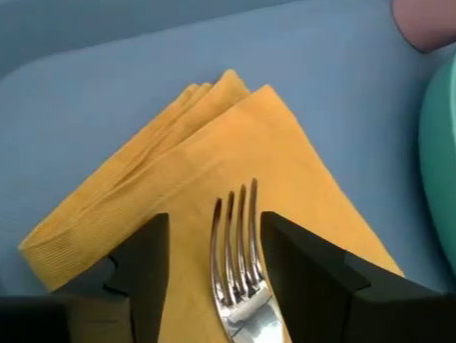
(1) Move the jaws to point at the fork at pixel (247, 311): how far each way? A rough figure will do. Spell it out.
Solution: one centimetre to the right, three centimetres down
